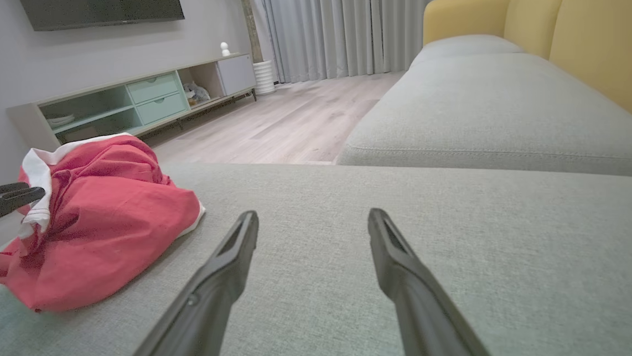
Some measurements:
> In terms of distance from the camera, by what margin does point (149, 44) exceed the yellow backrest @ (602, 41)?
5 feet
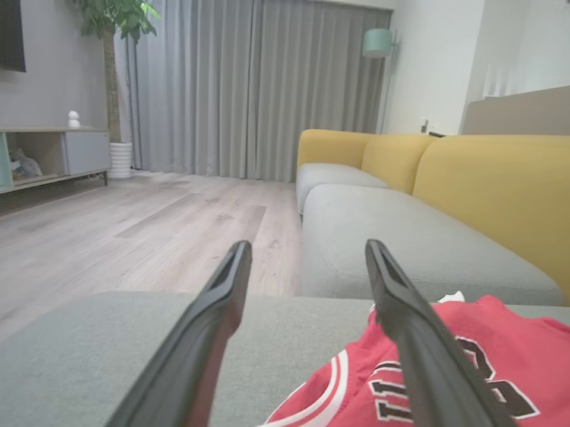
> In terms of distance from the camera, by what margin does the potted plant @ (112, 88) exceed the jersey @ (526, 367)?
8 feet
